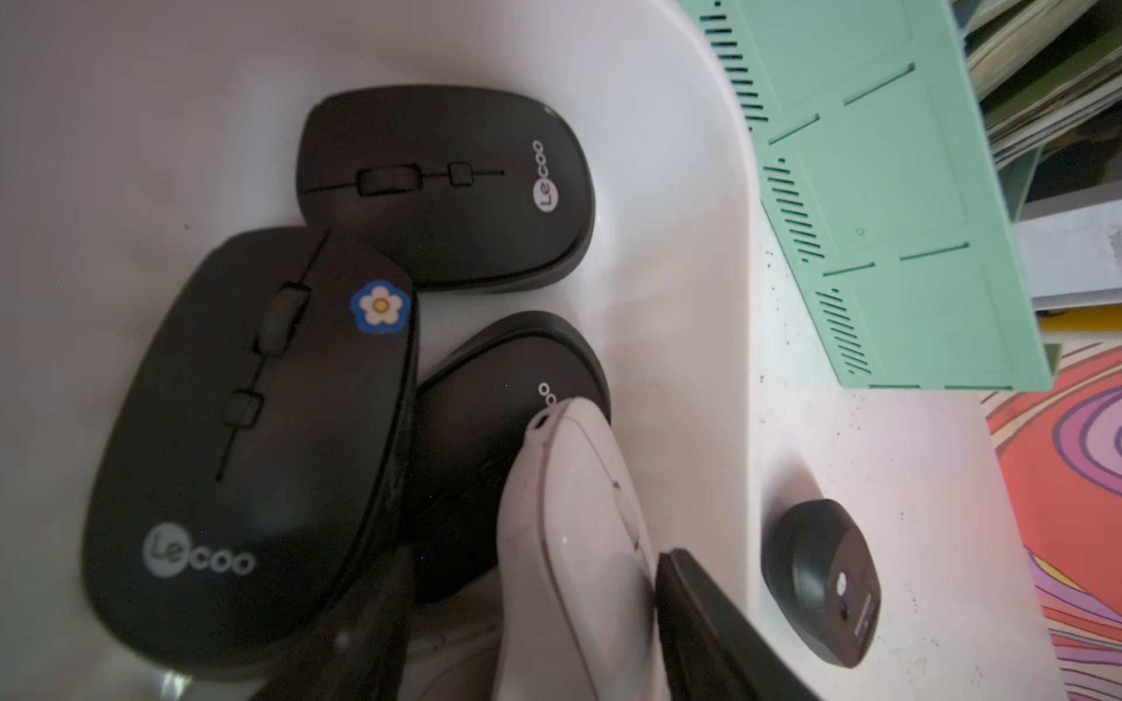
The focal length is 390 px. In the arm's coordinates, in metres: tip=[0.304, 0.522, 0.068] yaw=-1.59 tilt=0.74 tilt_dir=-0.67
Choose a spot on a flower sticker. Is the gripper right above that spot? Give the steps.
Flower sticker: at (381, 308)
Spot straight below the gripper: (544, 573)
Offset right in the image ≈ -0.039 m
Offset up in the image ≈ 0.058 m
Image right, in the arm's axes = (cos(yaw), sin(yaw)) = (cos(-1.59), sin(-1.59)) = (-0.019, -1.000)
Image up, in the arm's axes = (-sin(yaw), cos(yaw)) = (1.000, -0.019)
Move = offset right · image right + offset up · image up = -0.039 · (-0.019, -1.000) + 0.058 · (1.000, -0.019) = (0.059, 0.038) m
Goal = tip + move = (0.304, 0.522) + (0.059, 0.038) = (0.363, 0.560) m
Distance to move = √(0.059² + 0.038²) = 0.070 m
Lined up (within 0.02 m)? 0.070 ≥ 0.02, so no
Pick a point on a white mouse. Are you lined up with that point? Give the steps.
White mouse: at (577, 547)
Spot straight below the gripper: (544, 573)
Offset right in the image ≈ -0.003 m
Offset up in the image ≈ 0.012 m
Image right, in the arm's axes = (cos(yaw), sin(yaw)) = (cos(-1.59), sin(-1.59)) = (-0.019, -1.000)
Image up, in the arm's axes = (-sin(yaw), cos(yaw)) = (1.000, -0.019)
Move = offset right · image right + offset up · image up = -0.003 · (-0.019, -1.000) + 0.012 · (1.000, -0.019) = (0.012, 0.003) m
Goal = tip + move = (0.304, 0.522) + (0.012, 0.003) = (0.316, 0.525) m
Distance to move = √(0.012² + 0.003²) = 0.012 m
Lined up (within 0.02 m)? 0.012 < 0.02, so yes
